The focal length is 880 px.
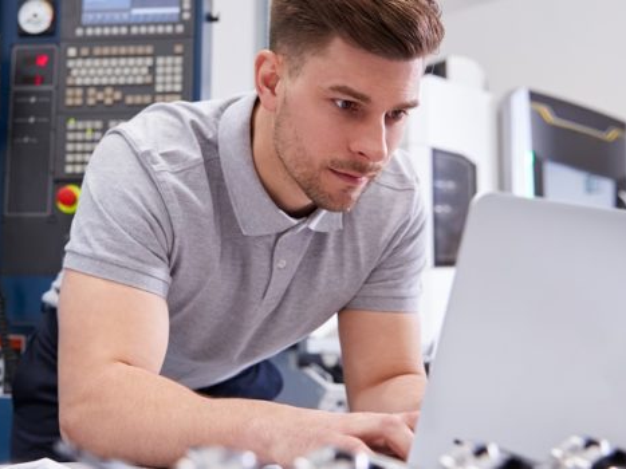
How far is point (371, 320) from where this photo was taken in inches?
52.8

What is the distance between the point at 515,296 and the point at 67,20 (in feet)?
5.10

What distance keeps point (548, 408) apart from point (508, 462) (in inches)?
9.7

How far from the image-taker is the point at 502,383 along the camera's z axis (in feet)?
2.29

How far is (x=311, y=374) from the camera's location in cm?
211

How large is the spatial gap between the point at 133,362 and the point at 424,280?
5.37ft

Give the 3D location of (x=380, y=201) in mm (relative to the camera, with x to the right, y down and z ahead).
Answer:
(99, -49, 1338)

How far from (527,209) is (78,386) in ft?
1.89

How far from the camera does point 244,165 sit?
4.02ft

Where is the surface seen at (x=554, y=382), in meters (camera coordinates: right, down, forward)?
(0.19, 0.12, 0.72)

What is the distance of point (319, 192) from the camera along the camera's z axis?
121 centimetres

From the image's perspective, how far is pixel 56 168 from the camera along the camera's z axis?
190cm

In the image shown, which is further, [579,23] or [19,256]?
[579,23]

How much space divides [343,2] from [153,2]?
0.95 meters

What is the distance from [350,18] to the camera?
111 centimetres

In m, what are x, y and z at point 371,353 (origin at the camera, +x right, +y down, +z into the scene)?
(0.09, 0.18, 1.33)

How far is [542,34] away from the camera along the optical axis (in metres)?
4.93

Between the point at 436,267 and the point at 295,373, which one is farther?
the point at 436,267

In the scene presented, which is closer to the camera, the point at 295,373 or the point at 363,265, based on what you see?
the point at 363,265

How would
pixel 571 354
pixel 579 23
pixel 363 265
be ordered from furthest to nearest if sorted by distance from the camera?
pixel 579 23, pixel 363 265, pixel 571 354

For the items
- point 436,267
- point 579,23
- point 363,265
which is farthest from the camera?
point 579,23

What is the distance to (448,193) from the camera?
268 cm

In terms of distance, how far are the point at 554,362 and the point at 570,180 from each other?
90.6 inches
